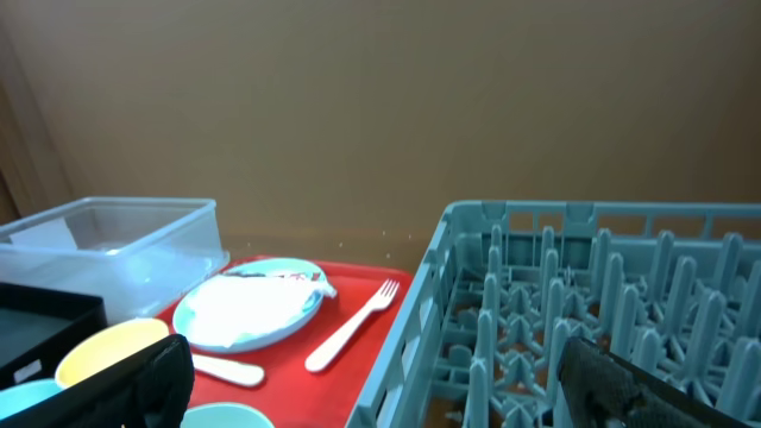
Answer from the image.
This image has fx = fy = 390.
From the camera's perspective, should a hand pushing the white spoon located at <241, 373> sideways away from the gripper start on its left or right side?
Right
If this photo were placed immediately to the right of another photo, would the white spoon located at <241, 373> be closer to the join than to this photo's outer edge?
Yes
